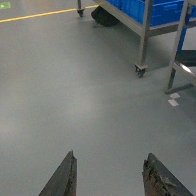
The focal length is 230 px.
Prompt: Quick sanity check: the spot at pixel x=185, y=15 more than 0.5 m out from the camera?
(1) No (2) Yes
Response: 2

Prompt: Of the spot at pixel x=111, y=10 and the spot at pixel x=174, y=69, is the latter farther from the camera?
(1) No (2) Yes
Response: 1

Prompt: Depth of the spot at pixel x=46, y=195 from the viewer?
(1) 0.07 m (2) 0.14 m
Response: 1

Prompt: What's the z-distance of the spot at pixel x=162, y=12 from the camera?
(1) 1.66 m (2) 3.00 m
Response: 1

Prompt: Estimate how far from the lens the spot at pixel x=163, y=170 is.
(1) 0.06 m (2) 0.08 m
Response: 2

Prompt: Measure the straight-line distance from the spot at pixel x=174, y=69 to the spot at pixel x=185, y=15.
(1) 0.36 m (2) 0.24 m
Response: 1

Prompt: Distance between the spot at pixel x=111, y=10 and the spot at pixel x=166, y=81 please
(1) 0.38 m (2) 0.84 m
Response: 2

